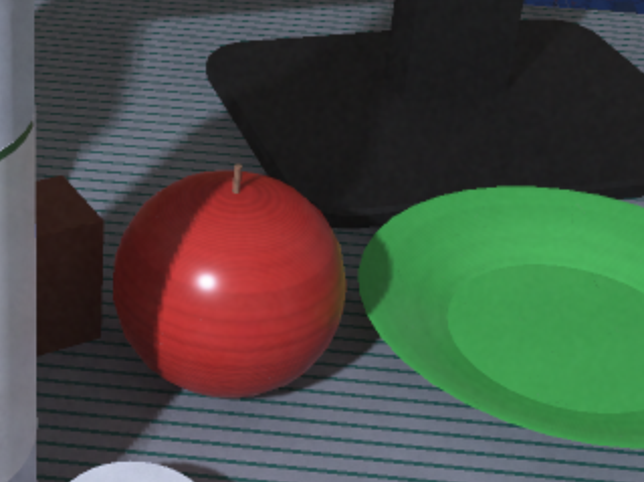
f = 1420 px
> Please tell me whether the surface at (x=148, y=378) or the surface at (x=519, y=67) is farther from the camera. Answer in a sentence.
The surface at (x=519, y=67) is the more distant one.
> I want to know how far the plate at pixel (x=572, y=313) is from the camera. Tell me briefly.
Maybe 568 mm.
> Tell me which of the surface at (x=25, y=57) and the surface at (x=237, y=113) is more distant from the lens. Tell me briefly.
Looks like the surface at (x=237, y=113).
> Is the surface at (x=45, y=105) farther from the camera than the surface at (x=269, y=182)?
Yes.
> Report the point-to-point distance between the plate at pixel (x=572, y=313) and the surface at (x=25, y=57). Tell me briefly.
About 291 mm apart.
> Find the distance between the surface at (x=515, y=220) and the camera. Answer in a sentence.
I'd estimate 604 mm.
